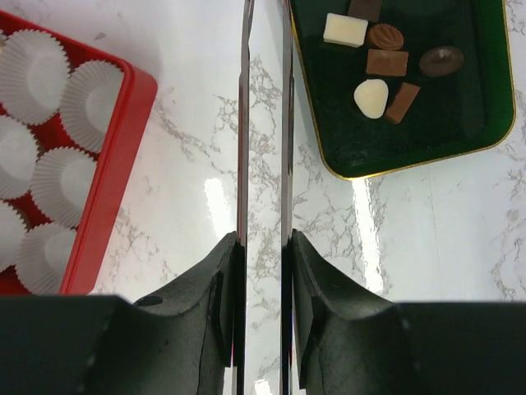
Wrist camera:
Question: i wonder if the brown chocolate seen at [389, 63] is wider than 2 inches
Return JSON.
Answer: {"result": false}

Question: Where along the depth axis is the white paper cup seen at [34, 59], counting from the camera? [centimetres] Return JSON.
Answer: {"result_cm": 28.5}

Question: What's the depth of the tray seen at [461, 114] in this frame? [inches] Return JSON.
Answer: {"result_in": 12.2}

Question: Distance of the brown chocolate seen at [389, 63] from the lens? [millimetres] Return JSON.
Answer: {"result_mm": 288}

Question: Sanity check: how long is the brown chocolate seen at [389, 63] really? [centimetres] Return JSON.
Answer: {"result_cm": 3.5}

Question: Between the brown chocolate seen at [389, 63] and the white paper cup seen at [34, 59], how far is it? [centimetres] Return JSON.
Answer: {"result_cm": 31.8}

